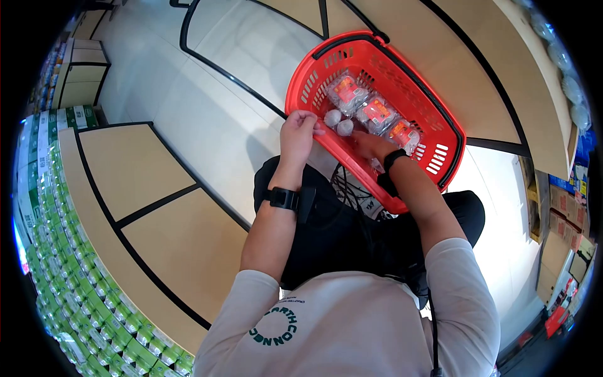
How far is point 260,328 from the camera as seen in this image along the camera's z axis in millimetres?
226

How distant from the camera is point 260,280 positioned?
1.089ft

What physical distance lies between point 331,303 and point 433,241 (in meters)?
0.201

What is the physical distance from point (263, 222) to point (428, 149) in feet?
1.815

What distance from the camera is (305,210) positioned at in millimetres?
353

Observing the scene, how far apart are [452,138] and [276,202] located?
0.484 meters

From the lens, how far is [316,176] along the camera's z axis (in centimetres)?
47.7

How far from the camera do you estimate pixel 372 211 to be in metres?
0.818

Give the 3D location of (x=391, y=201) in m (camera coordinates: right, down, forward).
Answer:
(0.217, 0.016, 0.469)

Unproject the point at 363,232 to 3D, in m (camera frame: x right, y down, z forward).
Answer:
(0.117, 0.078, 0.389)

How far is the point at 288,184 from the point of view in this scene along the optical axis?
35.8cm

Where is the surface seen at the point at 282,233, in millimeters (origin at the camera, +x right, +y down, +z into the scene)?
(-48, 73, 361)

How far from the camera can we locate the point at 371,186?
1.510ft

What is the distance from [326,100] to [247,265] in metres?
0.625

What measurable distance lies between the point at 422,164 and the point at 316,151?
1.396 feet

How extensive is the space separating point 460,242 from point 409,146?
0.419m

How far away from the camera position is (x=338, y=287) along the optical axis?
312 millimetres

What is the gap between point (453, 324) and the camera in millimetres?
148
